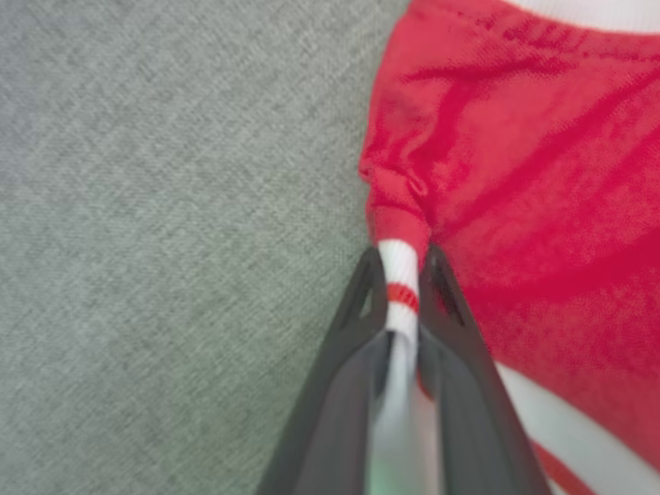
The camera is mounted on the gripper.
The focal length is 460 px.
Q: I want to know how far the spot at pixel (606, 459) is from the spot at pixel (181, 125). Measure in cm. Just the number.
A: 12
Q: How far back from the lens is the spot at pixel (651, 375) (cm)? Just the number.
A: 9
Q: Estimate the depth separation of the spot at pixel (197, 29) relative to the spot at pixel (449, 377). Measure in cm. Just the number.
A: 3
